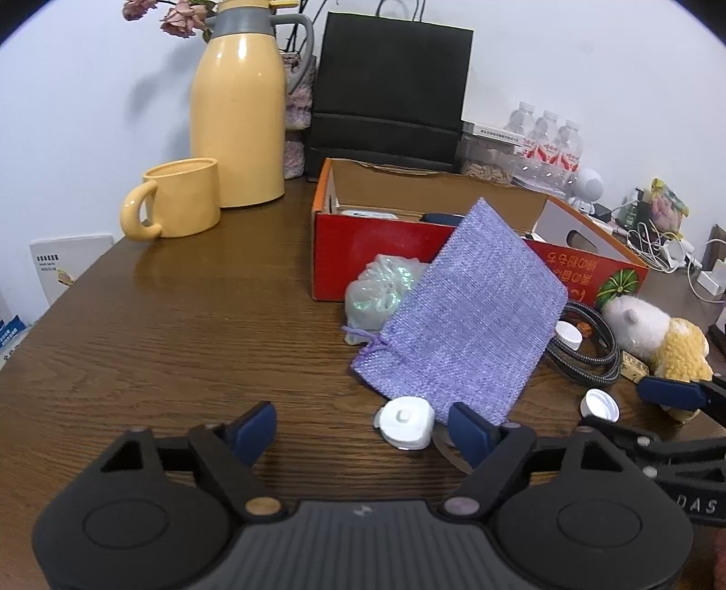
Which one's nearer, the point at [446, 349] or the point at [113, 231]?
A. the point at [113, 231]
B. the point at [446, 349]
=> B. the point at [446, 349]
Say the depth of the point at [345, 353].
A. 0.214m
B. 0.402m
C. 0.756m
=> A. 0.214m
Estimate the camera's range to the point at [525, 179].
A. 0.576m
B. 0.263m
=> A. 0.576m
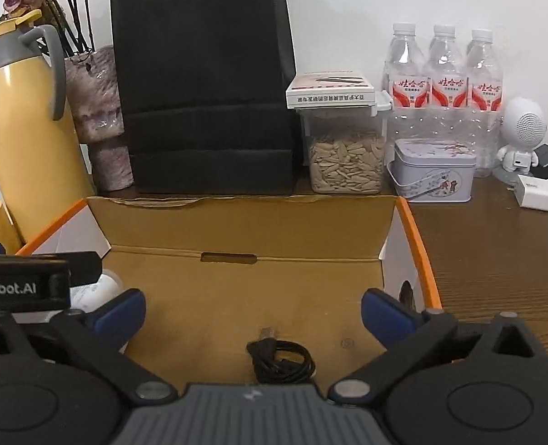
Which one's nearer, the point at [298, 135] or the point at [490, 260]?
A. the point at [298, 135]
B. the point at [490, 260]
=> B. the point at [490, 260]
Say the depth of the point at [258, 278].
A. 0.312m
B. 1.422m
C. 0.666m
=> A. 0.312m
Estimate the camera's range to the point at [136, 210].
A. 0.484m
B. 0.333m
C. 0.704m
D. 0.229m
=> B. 0.333m
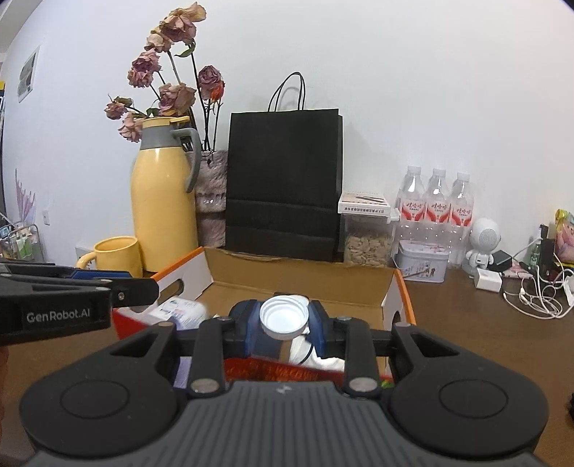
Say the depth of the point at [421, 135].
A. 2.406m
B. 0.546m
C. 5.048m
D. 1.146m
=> B. 0.546m
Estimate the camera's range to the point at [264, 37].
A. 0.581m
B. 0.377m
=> A. 0.581m
